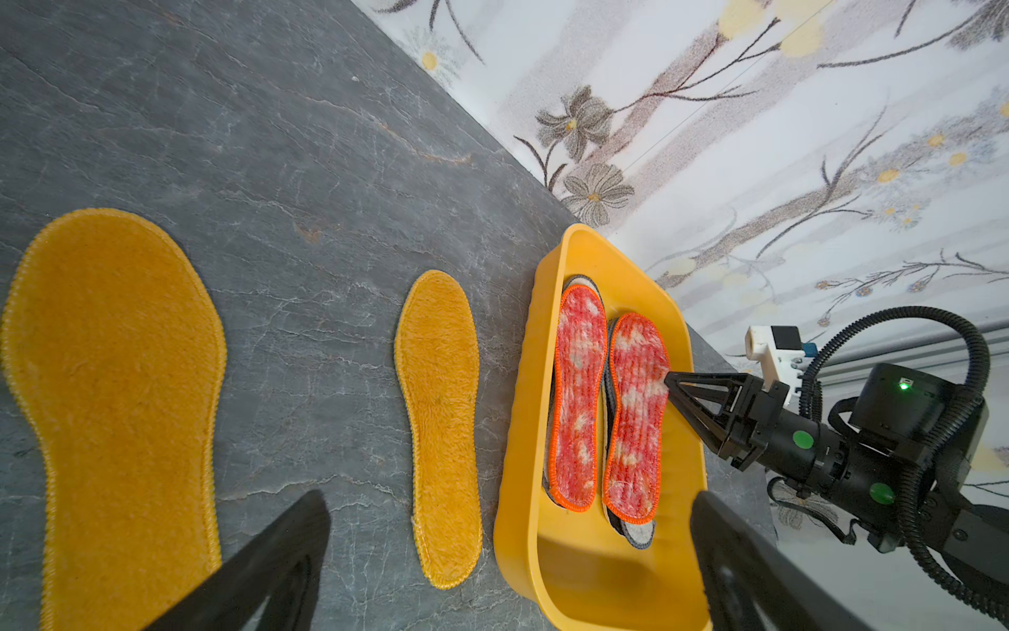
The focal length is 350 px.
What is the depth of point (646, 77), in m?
0.422
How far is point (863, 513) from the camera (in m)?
0.276
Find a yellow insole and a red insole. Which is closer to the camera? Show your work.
Yellow insole: at (436, 336), depth: about 31.1 cm
Red insole: at (639, 360), depth: about 43.4 cm
Depths: 31.1 < 43.4
Closer: yellow insole
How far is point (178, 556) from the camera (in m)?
0.180
